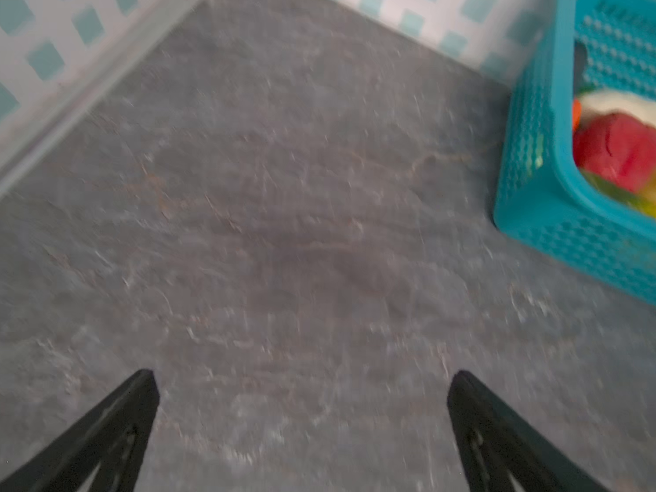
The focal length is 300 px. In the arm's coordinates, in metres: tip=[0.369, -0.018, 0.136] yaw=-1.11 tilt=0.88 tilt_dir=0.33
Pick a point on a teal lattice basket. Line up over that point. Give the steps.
Teal lattice basket: pixel (550, 157)
Spot straight below the gripper: (268, 372)
Error right in the picture ≈ 0.166 m
Error up in the picture ≈ 0.117 m
Picture right, in the arm's axes = (cos(yaw), sin(yaw)) = (cos(-1.11), sin(-1.11)) = (0.445, -0.896)
Picture up, in the arm's axes = (-sin(yaw), cos(yaw)) = (0.896, 0.445)
Move = error right × picture right + error up × picture up = 0.166 × (0.445, -0.896) + 0.117 × (0.896, 0.445) = (0.179, -0.097) m
Target = tip + move = (0.369, -0.018) + (0.179, -0.097) = (0.548, -0.115) m
Length of the move = √(0.179² + (-0.097)²) = 0.204 m
Lined up already (within 0.02 m)? 0.204 ≥ 0.02, so no
